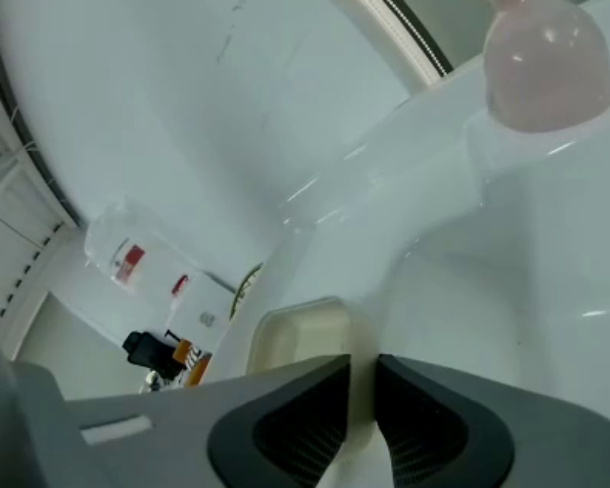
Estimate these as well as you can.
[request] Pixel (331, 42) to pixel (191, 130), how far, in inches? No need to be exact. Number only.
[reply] 12
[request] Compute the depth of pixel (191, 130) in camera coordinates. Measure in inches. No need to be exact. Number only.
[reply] 15
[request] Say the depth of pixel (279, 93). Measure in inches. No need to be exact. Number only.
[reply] 10
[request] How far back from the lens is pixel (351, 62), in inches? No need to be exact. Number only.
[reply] 7
